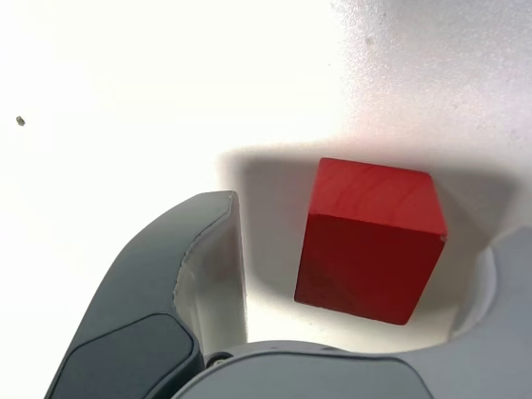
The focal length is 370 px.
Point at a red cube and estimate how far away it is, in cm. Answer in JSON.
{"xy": [375, 235], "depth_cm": 10.7}
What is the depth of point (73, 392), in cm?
6.3
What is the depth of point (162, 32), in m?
0.13
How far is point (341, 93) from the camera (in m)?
0.13
